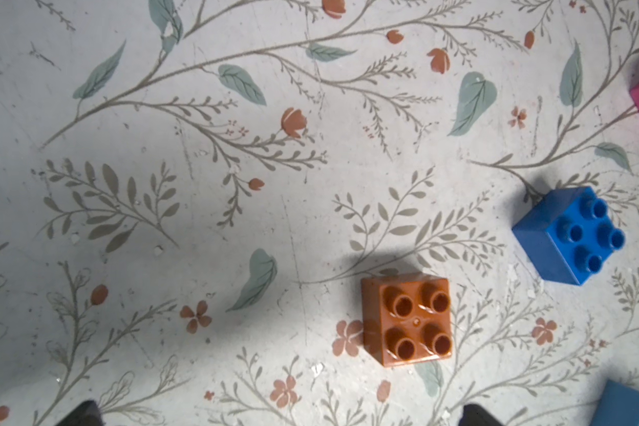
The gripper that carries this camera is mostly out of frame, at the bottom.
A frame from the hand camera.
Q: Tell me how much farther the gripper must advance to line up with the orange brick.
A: 1.9 inches.
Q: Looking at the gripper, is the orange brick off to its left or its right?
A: Right.
